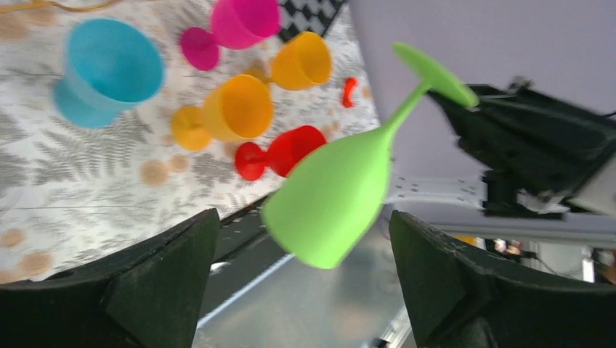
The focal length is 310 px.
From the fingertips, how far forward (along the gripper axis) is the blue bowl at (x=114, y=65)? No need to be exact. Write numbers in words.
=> ten inches
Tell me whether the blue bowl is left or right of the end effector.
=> left
